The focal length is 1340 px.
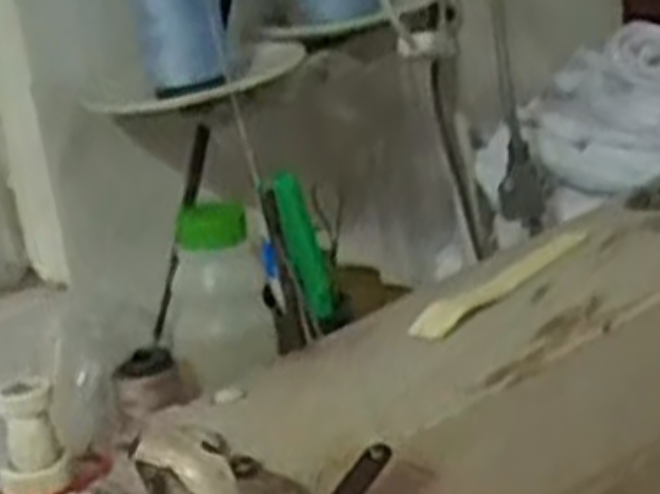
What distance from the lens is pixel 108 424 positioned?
2.460ft

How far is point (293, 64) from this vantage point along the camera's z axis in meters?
0.73

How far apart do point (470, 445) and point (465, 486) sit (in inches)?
0.50

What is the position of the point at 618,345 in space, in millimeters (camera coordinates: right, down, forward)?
(98, 34, 462)

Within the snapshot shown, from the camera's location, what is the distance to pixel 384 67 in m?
0.89

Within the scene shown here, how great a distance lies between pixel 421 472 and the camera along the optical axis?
37.8cm

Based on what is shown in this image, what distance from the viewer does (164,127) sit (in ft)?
2.54

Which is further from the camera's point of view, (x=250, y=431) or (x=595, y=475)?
(x=595, y=475)

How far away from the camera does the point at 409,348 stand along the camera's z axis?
41.4 cm

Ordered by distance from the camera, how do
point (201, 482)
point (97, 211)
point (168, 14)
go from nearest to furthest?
point (201, 482) < point (168, 14) < point (97, 211)

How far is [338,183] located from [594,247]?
481 mm

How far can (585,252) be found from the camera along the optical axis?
49.4 cm

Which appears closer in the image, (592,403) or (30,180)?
(592,403)

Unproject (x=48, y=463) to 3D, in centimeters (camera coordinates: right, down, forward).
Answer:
(-7.1, 5.5, 33.8)

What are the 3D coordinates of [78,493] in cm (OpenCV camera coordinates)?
(-6.3, 6.1, 33.1)

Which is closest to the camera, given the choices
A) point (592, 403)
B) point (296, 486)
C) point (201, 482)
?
point (201, 482)

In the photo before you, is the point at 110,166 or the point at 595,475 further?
the point at 110,166

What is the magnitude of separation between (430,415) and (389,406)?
13mm

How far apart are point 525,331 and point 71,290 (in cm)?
38.5

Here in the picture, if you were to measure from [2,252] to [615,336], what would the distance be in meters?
0.42

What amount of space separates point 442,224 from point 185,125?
0.880 ft

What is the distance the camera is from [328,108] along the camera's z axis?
0.90 m

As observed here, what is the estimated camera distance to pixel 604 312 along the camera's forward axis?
0.46m
